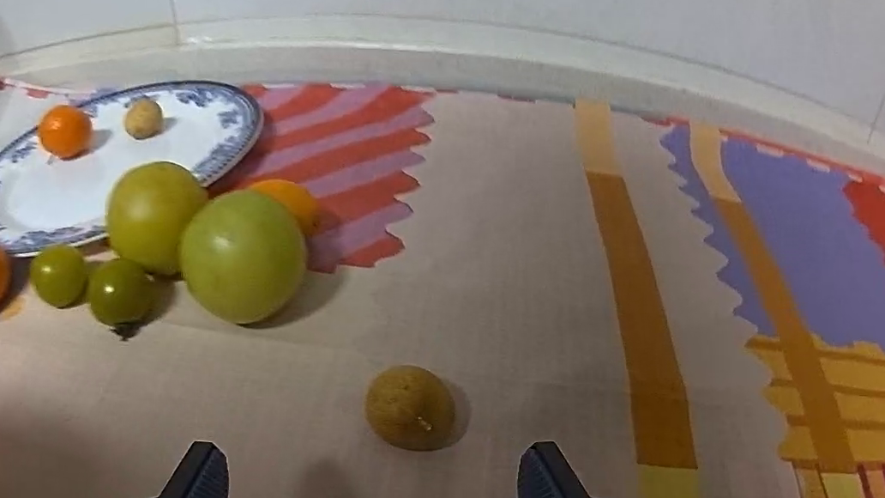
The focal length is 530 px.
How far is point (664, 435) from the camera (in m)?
0.16
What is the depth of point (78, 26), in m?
0.37
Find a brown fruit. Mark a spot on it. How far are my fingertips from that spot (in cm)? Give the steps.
Where the fingertips would meet: pixel (377, 451), depth ≈ 12.9 cm
Brown fruit: pixel (411, 407), depth ≈ 15.2 cm
Forward = object depth - fingertip depth = 15.2 - 12.9 = 2.3 cm
Right of the fingertips ≈ 1.0 cm
Down from the fingertips ≈ -0.7 cm
Straight-line distance = sqrt(forward^2 + right^2 + down^2) = sqrt(2.3^2 + 1.0^2 + (-0.7)^2) = 2.6 cm
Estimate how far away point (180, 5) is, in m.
0.35
